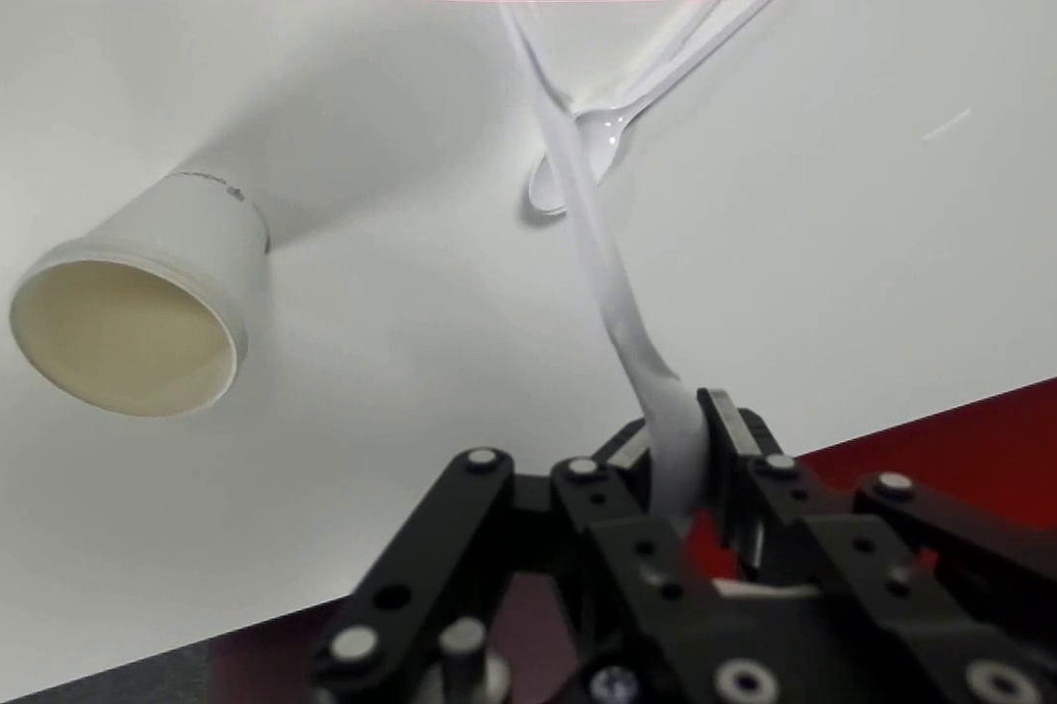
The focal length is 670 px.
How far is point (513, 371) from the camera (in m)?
0.409
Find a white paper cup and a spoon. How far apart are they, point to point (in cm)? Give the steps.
White paper cup: pixel (130, 301), depth ≈ 28.9 cm
Spoon: pixel (604, 123), depth ≈ 30.7 cm
Difference across the image ≈ 22.2 cm
Depth difference = 30.7 − 28.9 = 1.8 cm
Straight-line distance = √(difference across the image² + depth difference²) = √(22.2² + 1.8²) = 22.3 cm
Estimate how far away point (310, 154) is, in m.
0.315
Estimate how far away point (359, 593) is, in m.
0.092
